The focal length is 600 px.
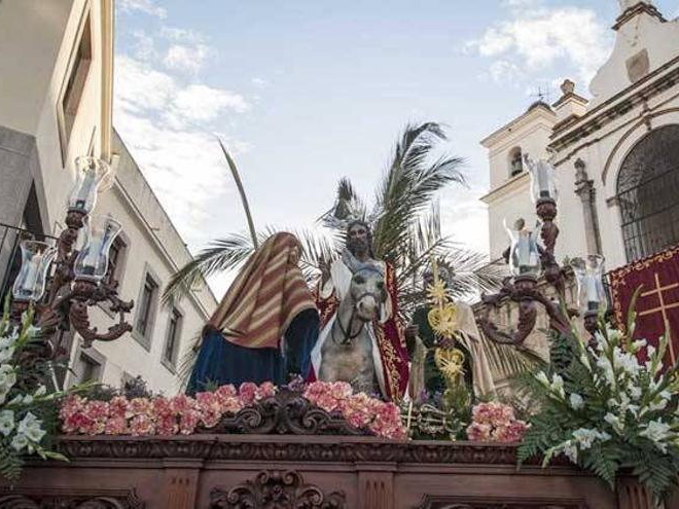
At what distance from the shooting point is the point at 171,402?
344 centimetres

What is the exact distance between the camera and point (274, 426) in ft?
10.8

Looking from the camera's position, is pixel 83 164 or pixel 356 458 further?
pixel 83 164

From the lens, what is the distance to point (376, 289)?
5.01 metres

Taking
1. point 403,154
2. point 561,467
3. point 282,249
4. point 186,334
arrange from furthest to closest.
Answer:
1. point 186,334
2. point 403,154
3. point 282,249
4. point 561,467

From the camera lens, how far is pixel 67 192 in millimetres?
11227

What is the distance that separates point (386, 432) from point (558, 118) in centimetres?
1723

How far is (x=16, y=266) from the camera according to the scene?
8.38 m

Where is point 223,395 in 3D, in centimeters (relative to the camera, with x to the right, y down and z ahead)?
(-66, 81, 350)

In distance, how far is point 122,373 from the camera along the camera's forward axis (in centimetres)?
1414

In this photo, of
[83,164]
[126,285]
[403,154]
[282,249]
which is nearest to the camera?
[83,164]

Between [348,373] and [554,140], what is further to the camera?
[554,140]

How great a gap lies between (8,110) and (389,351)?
639cm

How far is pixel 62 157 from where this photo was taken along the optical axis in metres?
10.4

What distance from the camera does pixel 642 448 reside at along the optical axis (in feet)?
9.63

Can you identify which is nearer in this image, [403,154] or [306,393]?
[306,393]

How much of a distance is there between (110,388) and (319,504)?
1.82 m

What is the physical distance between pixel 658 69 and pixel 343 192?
341 inches

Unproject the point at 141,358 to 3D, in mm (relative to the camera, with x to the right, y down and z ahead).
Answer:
(-4882, 2575, 15267)

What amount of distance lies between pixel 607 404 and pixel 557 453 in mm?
371

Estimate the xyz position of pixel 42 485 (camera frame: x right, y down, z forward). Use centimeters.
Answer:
(-153, 120, 323)

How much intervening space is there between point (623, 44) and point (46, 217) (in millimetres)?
14388

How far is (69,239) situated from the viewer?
4210mm
